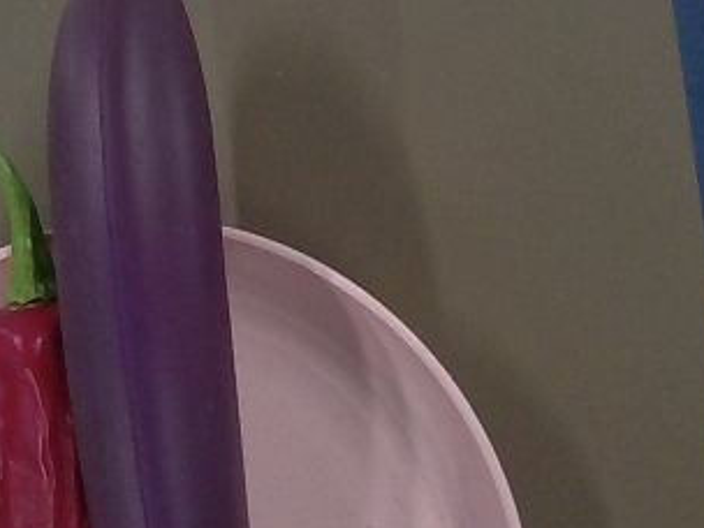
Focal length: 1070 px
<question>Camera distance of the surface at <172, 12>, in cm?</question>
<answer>26.0 cm</answer>
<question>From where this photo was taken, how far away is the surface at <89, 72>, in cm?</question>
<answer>24.7 cm</answer>
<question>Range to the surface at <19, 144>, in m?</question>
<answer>0.320 m</answer>
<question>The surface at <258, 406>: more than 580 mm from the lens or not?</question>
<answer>no</answer>
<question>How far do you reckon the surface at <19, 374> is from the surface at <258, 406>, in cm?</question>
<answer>6.9 cm</answer>
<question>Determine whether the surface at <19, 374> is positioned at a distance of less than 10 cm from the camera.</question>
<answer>no</answer>
